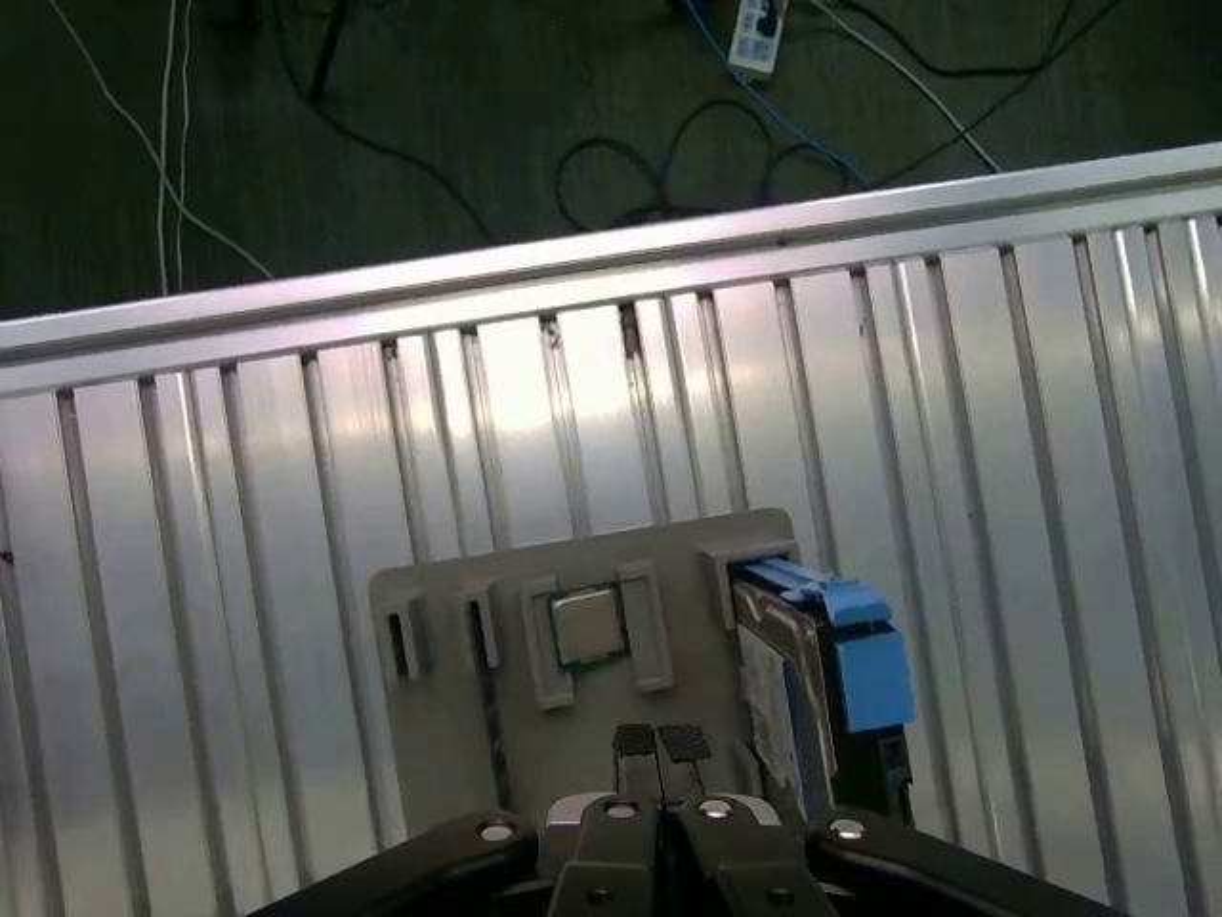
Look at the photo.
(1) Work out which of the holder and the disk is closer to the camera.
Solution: the disk
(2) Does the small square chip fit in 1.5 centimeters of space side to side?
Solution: nope
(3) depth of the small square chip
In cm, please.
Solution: 35.6 centimeters
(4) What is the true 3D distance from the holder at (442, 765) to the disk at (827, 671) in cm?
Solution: 21.6 centimeters
